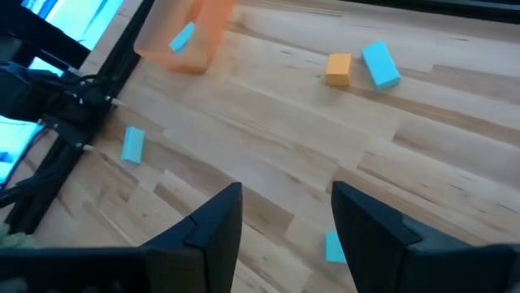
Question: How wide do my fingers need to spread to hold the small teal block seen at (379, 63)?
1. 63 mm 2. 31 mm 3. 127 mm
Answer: 2

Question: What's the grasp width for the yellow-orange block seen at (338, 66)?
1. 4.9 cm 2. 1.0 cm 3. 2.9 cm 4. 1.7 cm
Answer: 3

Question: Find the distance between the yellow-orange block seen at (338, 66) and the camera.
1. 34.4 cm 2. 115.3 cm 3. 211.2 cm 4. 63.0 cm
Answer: 1

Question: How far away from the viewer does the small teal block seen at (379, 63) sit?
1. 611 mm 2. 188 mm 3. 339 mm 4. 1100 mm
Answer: 3

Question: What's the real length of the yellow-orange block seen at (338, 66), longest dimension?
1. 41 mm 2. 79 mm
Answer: 1

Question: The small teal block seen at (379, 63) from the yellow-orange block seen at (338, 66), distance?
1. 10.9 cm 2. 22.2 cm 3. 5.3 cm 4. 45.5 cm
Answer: 3

